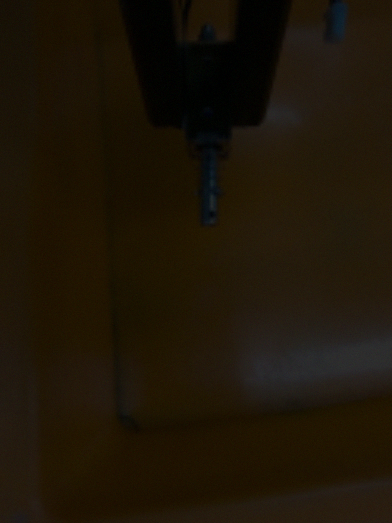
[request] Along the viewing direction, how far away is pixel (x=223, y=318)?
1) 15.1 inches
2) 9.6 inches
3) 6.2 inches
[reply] 3) 6.2 inches
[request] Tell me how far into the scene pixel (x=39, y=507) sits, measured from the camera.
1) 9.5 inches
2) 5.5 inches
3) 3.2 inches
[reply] 3) 3.2 inches
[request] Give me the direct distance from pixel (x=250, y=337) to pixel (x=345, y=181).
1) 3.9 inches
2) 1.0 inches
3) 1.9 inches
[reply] 1) 3.9 inches
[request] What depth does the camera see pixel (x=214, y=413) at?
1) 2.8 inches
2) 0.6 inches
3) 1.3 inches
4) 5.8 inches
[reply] 4) 5.8 inches
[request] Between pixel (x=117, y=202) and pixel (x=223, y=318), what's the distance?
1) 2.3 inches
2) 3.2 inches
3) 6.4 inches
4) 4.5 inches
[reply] 2) 3.2 inches
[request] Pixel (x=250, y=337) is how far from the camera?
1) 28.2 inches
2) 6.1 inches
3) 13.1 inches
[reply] 2) 6.1 inches
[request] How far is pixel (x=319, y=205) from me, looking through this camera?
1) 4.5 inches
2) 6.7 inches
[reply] 2) 6.7 inches
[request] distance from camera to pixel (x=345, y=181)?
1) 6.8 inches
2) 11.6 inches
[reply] 1) 6.8 inches
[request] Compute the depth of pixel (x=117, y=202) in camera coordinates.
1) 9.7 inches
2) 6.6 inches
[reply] 2) 6.6 inches
